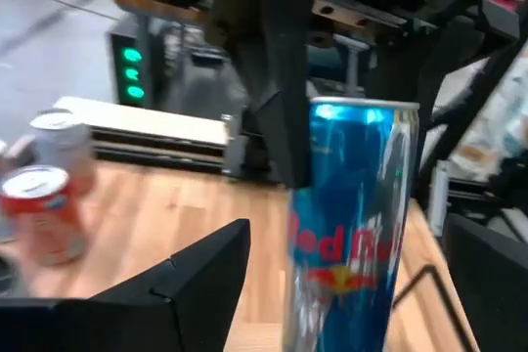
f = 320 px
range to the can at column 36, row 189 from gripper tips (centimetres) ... 38.6
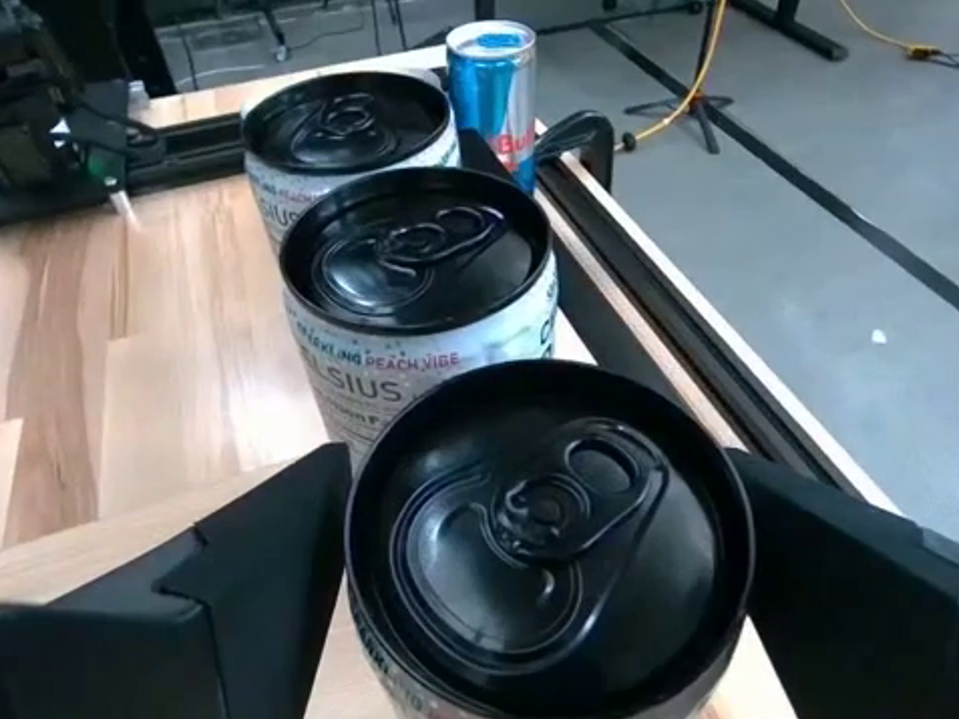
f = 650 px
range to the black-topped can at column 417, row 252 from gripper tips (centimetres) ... 5.4
